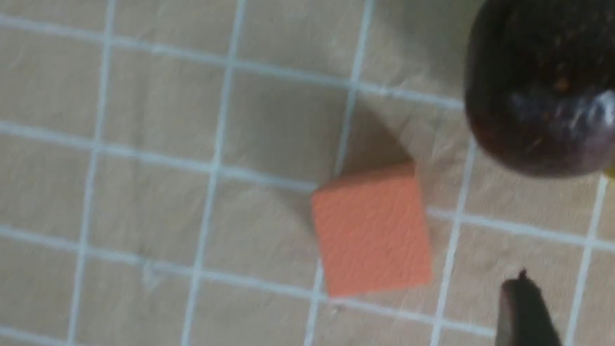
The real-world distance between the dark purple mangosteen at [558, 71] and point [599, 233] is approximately 0.09 m.
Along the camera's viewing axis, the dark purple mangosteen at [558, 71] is 0.17 m out.
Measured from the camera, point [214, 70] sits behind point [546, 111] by 0.08 m.
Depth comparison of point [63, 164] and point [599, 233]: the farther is point [63, 164].
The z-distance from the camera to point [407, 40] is 0.24 m.
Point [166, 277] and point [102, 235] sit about 0.03 m from each other.
